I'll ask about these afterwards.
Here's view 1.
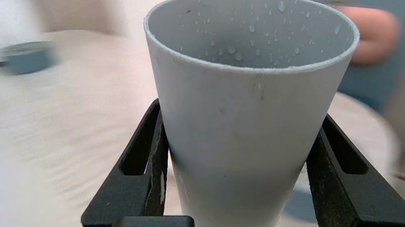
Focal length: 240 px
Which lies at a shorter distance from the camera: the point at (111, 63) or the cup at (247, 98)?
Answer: the cup at (247, 98)
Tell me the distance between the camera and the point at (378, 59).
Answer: about 37.3 inches
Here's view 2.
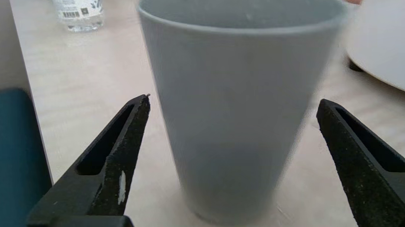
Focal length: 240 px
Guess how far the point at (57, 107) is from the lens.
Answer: about 9.1 inches
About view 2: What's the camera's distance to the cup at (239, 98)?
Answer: about 3.2 inches
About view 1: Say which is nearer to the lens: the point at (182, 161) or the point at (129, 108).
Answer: the point at (182, 161)
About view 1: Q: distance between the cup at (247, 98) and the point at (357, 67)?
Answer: about 46.2 inches
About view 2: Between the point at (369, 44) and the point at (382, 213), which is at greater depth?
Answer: the point at (369, 44)
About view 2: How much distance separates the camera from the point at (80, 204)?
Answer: about 2.6 inches
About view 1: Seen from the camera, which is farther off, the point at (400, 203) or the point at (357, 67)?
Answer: the point at (357, 67)
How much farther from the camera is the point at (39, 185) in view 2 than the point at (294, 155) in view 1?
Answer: 17.1 inches
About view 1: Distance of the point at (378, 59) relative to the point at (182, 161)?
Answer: about 44.9 inches
